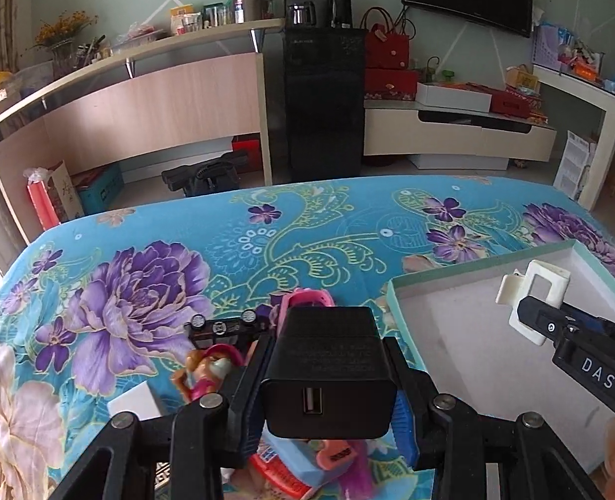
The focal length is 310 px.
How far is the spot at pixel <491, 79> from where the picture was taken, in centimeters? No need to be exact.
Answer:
roughly 146 cm
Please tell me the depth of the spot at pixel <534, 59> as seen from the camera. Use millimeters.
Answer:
roughly 1315 mm
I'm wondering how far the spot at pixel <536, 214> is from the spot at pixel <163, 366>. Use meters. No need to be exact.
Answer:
roughly 0.53 m
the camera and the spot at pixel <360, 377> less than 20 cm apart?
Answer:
yes
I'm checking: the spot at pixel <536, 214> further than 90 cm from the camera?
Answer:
no
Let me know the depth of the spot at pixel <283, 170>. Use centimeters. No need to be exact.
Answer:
roughly 144 cm
